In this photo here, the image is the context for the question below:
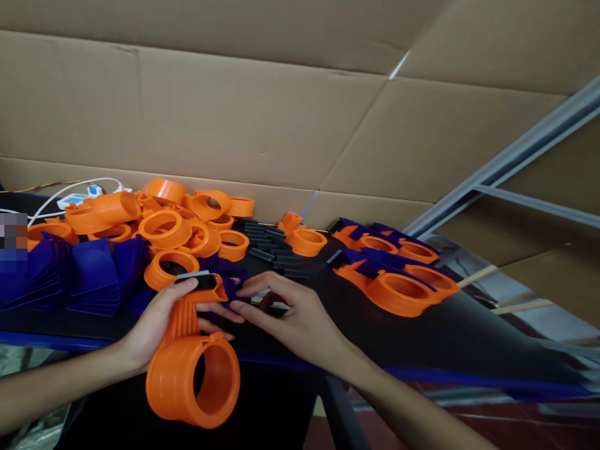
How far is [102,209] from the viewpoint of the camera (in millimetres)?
230

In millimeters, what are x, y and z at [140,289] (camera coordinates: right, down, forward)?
(-223, 133, 238)

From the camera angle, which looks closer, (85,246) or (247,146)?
(85,246)

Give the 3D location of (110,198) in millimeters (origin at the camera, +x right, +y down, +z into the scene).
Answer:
(-296, -57, 238)

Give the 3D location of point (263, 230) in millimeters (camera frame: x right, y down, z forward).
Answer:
(-83, 18, 499)

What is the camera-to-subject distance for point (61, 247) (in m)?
0.186

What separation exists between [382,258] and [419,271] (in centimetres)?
6.7

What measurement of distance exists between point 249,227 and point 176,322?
1.064ft

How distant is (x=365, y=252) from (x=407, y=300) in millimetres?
125

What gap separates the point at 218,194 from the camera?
400 millimetres

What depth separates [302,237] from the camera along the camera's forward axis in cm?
49.2

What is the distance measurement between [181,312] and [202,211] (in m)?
0.272

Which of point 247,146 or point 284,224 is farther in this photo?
point 284,224

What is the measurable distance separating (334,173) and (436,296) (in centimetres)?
33.6

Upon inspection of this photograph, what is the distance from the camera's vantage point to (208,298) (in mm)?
209

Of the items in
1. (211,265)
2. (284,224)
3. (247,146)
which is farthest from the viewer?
(284,224)

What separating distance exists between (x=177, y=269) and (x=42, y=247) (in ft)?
0.703

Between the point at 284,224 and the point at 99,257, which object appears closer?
the point at 99,257

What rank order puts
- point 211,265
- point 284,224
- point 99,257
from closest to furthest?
point 99,257
point 211,265
point 284,224

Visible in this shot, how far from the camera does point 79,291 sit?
175 mm

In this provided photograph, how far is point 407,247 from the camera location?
60.6 centimetres

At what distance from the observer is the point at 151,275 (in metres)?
0.239

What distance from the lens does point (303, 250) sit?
0.487 metres
